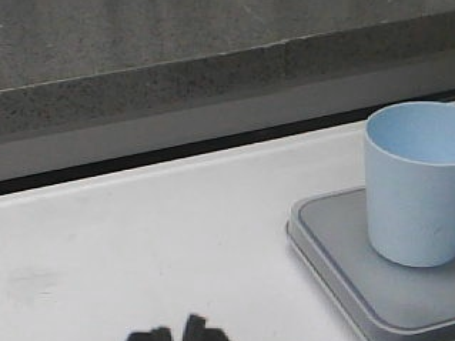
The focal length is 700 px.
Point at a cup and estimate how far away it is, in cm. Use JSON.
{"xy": [420, 194], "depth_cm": 39.6}
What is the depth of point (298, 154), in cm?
63.3
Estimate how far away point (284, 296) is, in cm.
47.9
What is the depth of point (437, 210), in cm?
40.2
